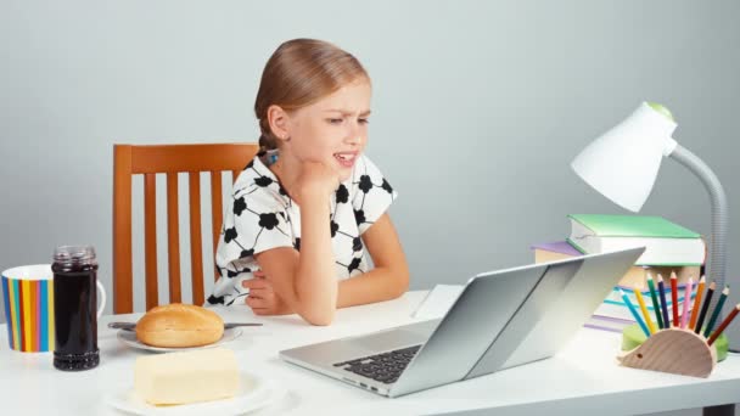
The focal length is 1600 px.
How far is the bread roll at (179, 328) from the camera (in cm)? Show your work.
Edge pixels: (135, 325), (224, 325)
Actual size parallel to the image plane ~ 10.9 cm
Size in the image = 224 - 135 = 89 px
Depth = focal length * actual size / size in the image = 1600 * 10.9 / 89 = 196.0 cm
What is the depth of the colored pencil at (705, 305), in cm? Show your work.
Edge pixels: (713, 283), (696, 332)
Actual size parallel to the image plane ~ 6.2 cm
Size in the image = sqrt((713 - 696)**2 + (332 - 283)**2) = 52 px
Depth = focal length * actual size / size in the image = 1600 * 6.2 / 52 = 190.8 cm
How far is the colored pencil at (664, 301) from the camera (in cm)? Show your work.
Edge pixels: (659, 274), (666, 328)
Actual size parallel to the image plane ~ 6.5 cm
Size in the image = sqrt((666 - 659)**2 + (328 - 274)**2) = 54 px
Depth = focal length * actual size / size in the image = 1600 * 6.5 / 54 = 192.6 cm
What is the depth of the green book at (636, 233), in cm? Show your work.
Edge pixels: (567, 239), (704, 242)
Actual size parallel to the image plane ~ 18.4 cm
Size in the image = sqrt((704 - 567)**2 + (242 - 239)**2) = 137 px
Depth = focal length * actual size / size in the image = 1600 * 18.4 / 137 = 214.9 cm
